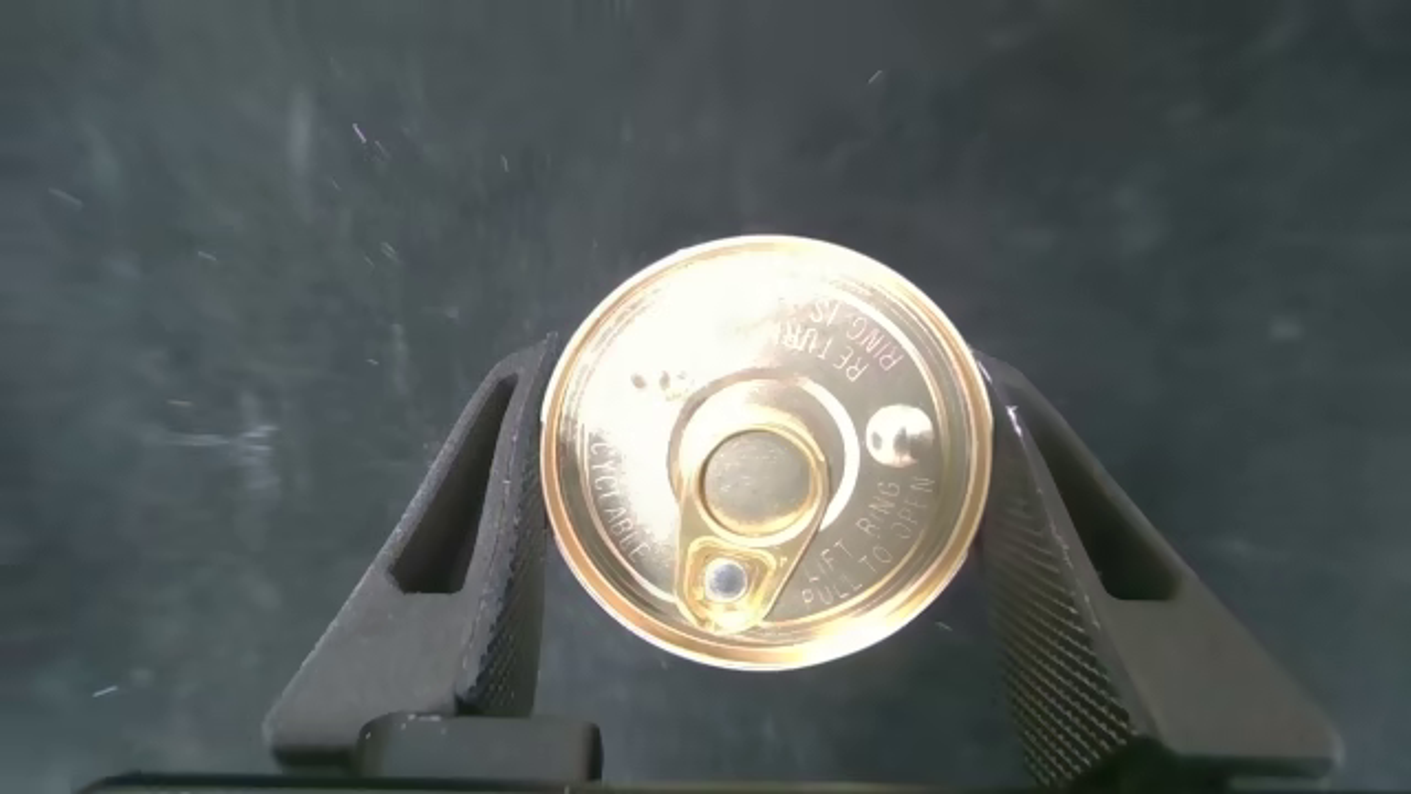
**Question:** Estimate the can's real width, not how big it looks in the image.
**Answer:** The width of the can is 66mm.

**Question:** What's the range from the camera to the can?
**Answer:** The distance between the lens and the can is 101mm.

